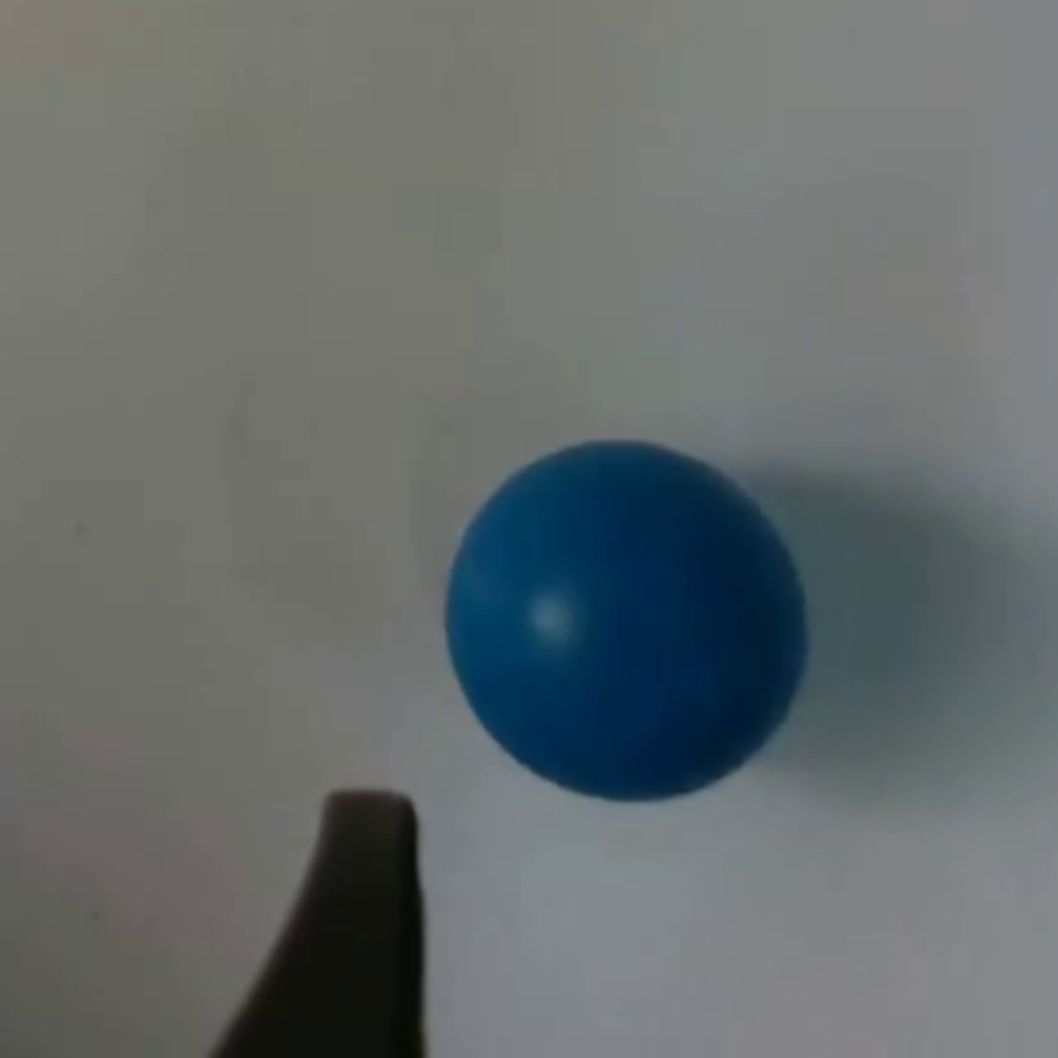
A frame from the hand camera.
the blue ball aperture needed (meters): 0.04
